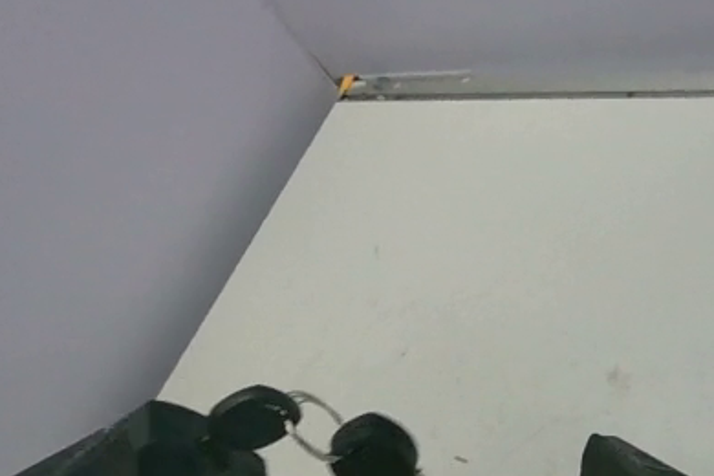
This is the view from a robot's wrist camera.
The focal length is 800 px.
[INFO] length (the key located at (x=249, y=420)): 0.024 m.
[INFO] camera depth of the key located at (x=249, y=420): 0.207 m.
